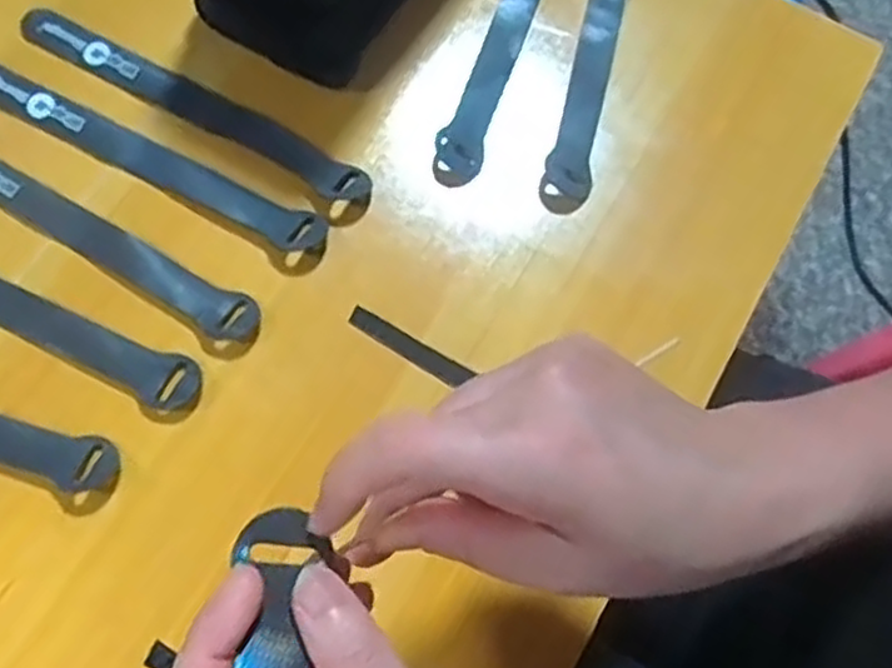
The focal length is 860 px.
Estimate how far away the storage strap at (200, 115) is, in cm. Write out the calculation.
Opposite edges: (26, 13), (371, 201)
Physical size: about 19.7 cm
Apparent size = sqrt((371 - 26)^2 + (201 - 13)^2) = 393 px
Depth = focal length * physical size / apparent size = 860 * 19.7 / 393 = 43.1 cm
